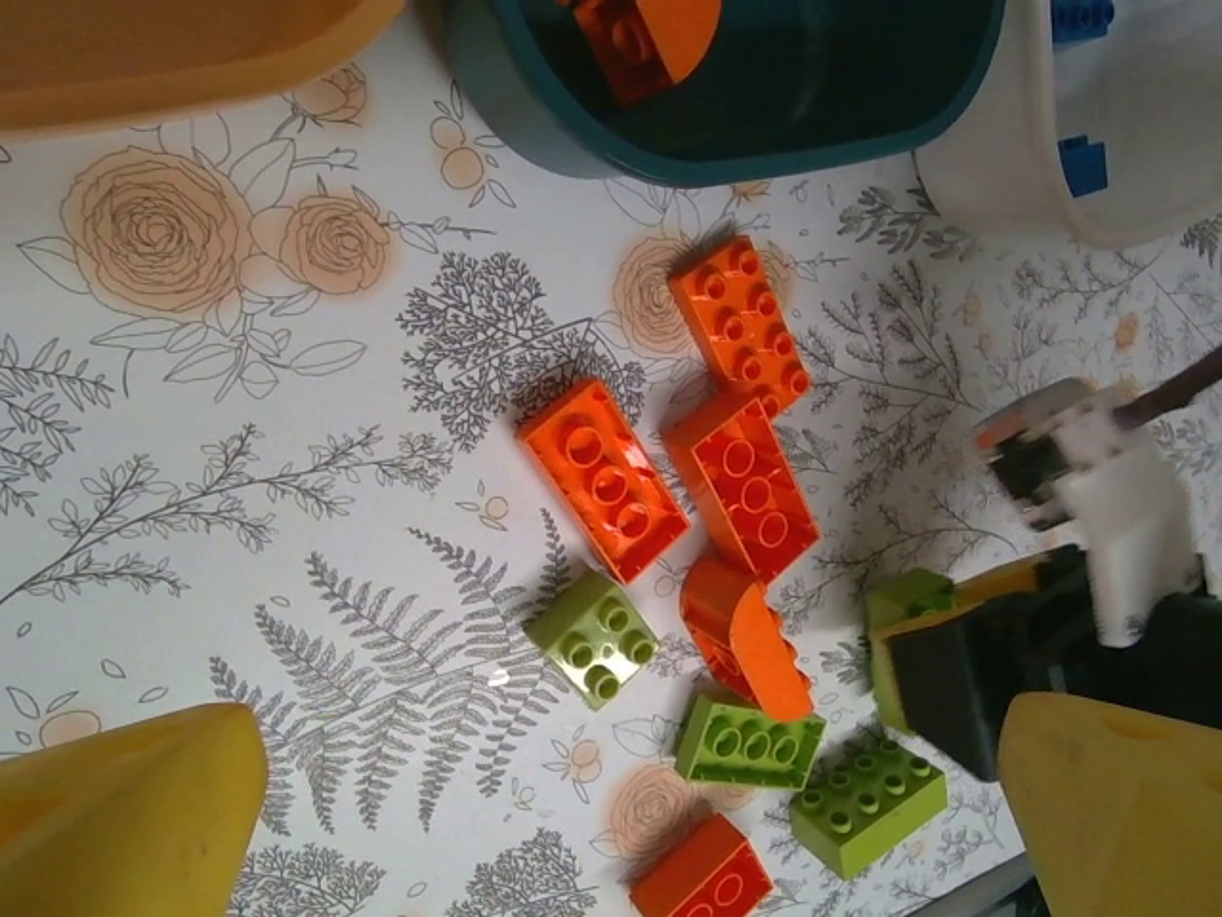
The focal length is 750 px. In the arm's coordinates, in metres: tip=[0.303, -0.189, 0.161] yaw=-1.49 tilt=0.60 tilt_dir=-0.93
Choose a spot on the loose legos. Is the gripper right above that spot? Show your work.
Loose legos: at (736, 488)
Going straight down, the gripper lands at: (380, 516)
Gap right in the picture ≈ 0.115 m
Gap up in the picture ≈ 0.000 m
Picture right, in the arm's axes = (cos(yaw), sin(yaw)) = (cos(-1.49), sin(-1.49)) = (0.081, -0.997)
Picture up, in the arm's axes = (-sin(yaw), cos(yaw)) = (0.997, 0.081)
Move = gap right · picture right + gap up · picture up = 0.115 · (0.081, -0.997) + 0.000 · (0.997, 0.081) = (0.009, -0.115) m
Target = tip + move = (0.303, -0.189) + (0.009, -0.115) = (0.312, -0.304) m
Distance to move = √(0.009² + (-0.115)²) = 0.115 m
Lined up (within 0.02 m)? 0.115 ≥ 0.02, so no
